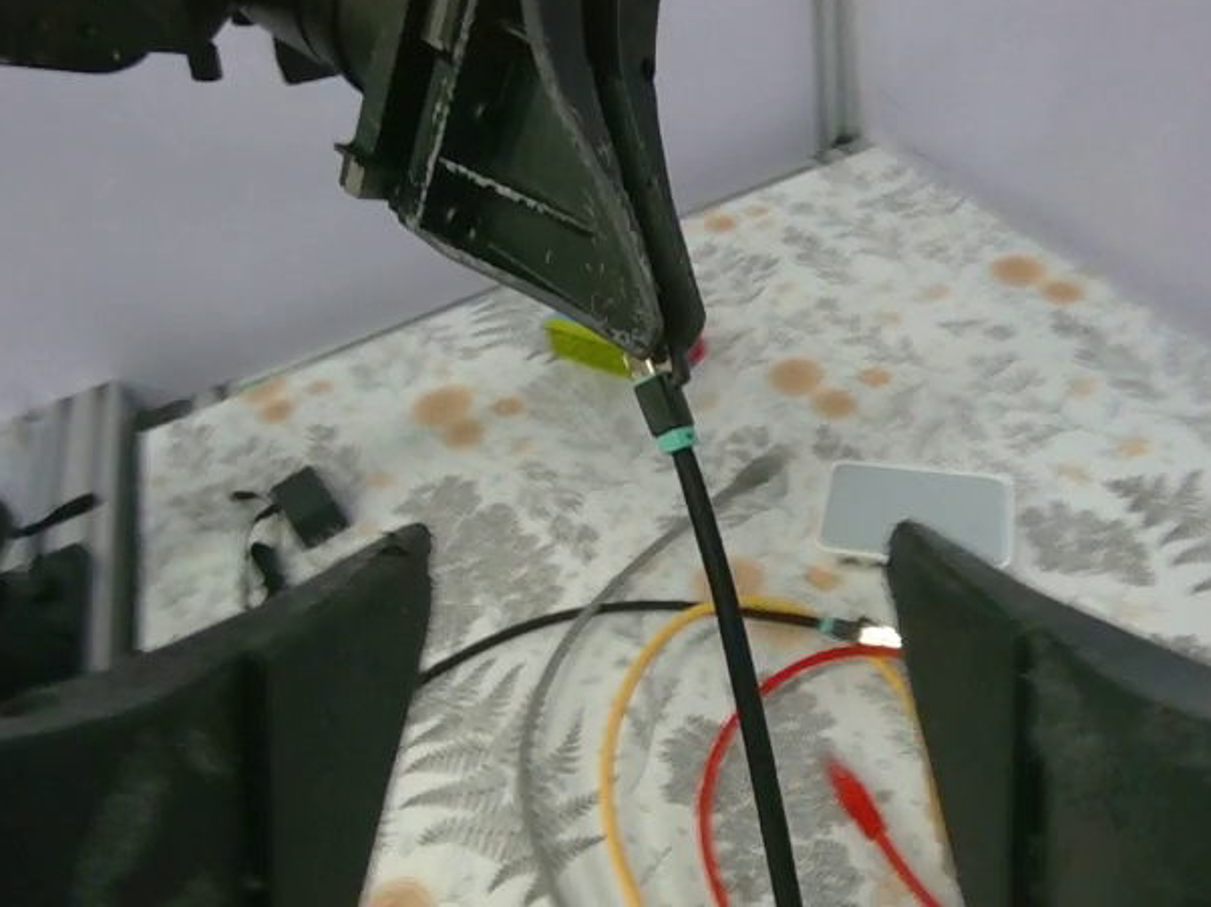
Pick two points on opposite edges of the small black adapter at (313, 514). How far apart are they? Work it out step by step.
Physical span ≈ 5.0 cm
Opposite edges: (289, 478), (329, 538)
Span in pixels = √((329 − 289)² + (538 − 478)²) = 72 px
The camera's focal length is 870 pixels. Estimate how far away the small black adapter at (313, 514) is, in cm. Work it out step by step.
Depth = focal length × physical span / span in pixels = 870 × 5.0 / 72 = 60.4 cm
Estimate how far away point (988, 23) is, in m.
0.659
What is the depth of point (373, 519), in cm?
58.5
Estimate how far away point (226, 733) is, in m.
0.077
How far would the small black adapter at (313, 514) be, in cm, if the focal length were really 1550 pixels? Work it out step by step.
Depth = focal length × physical span / span in pixels = 1550 × 5.0 / 72 = 107.6 cm
